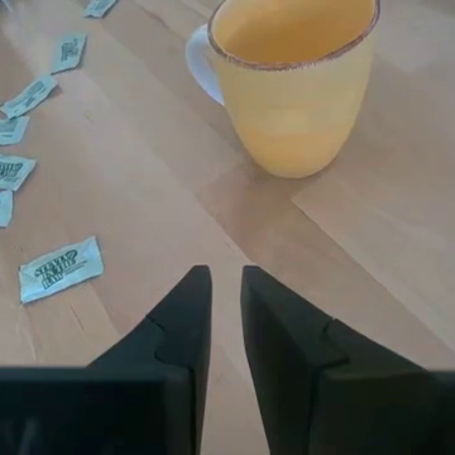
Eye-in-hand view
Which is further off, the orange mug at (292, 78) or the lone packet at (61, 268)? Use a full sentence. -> Of the orange mug at (292, 78) and the lone packet at (61, 268), the more distant from the viewpoint is the lone packet.
